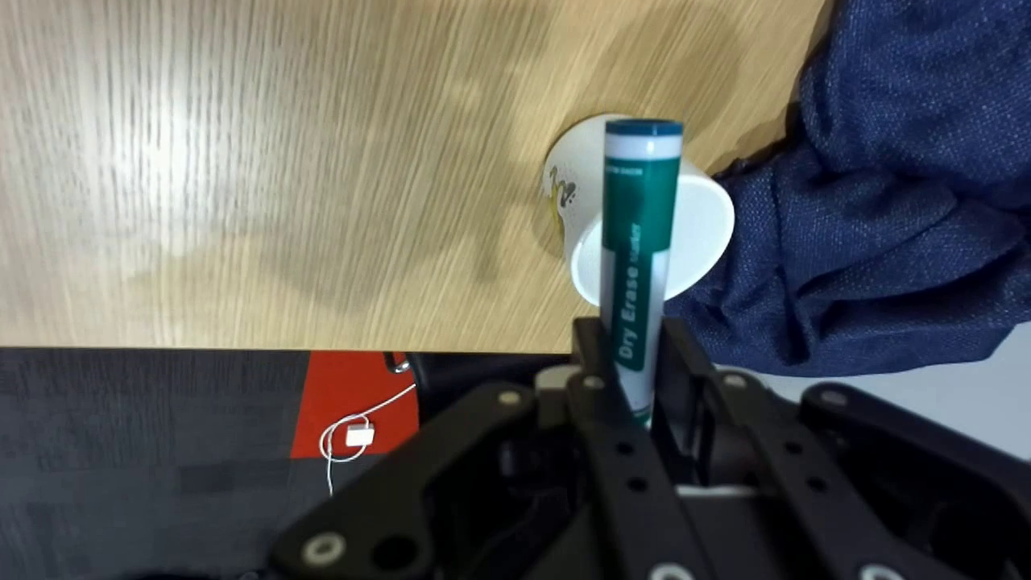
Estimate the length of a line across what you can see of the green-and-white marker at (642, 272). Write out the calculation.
Physical size ~ 1.6 cm
Endpoints: (602, 269), (668, 275)
Apparent size = sqrt((668 - 602)**2 + (275 - 269)**2) = 66 px
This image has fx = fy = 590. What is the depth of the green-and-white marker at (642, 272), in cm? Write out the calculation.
Depth = focal length * physical size / apparent size = 590 * 1.6 / 66 = 14.3 cm
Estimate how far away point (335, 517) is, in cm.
8.8
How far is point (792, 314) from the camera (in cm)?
46.7
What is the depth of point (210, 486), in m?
1.66
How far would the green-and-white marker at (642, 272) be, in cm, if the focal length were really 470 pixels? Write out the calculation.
Depth = focal length * physical size / apparent size = 470 * 1.6 / 66 = 11.4 cm
